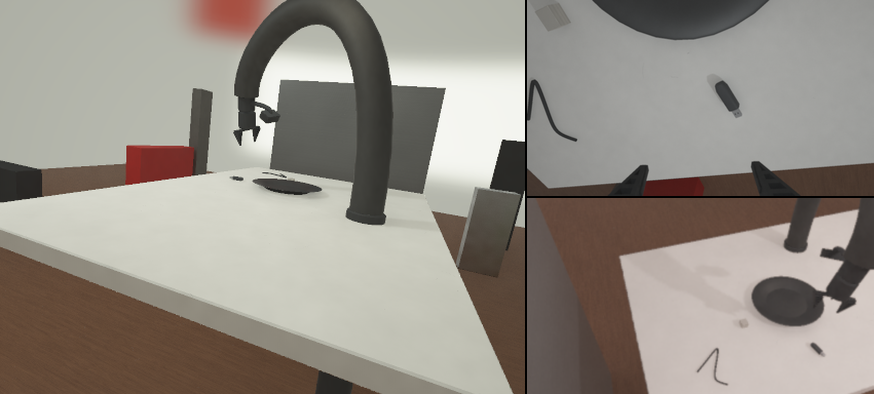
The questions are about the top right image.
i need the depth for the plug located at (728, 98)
23.0 centimeters.
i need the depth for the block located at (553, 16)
21.8 centimeters.
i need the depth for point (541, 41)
25.8 centimeters.
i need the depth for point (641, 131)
30.5 centimeters.
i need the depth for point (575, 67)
26.8 centimeters.
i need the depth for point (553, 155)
38.9 centimeters.
